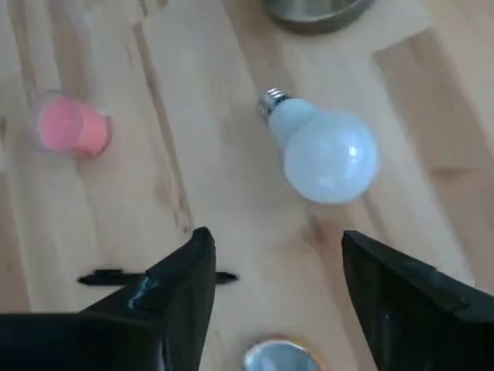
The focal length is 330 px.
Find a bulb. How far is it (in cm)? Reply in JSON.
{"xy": [324, 139], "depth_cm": 19.2}
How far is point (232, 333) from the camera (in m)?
0.25
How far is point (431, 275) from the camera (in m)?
0.07
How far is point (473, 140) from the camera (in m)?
0.21
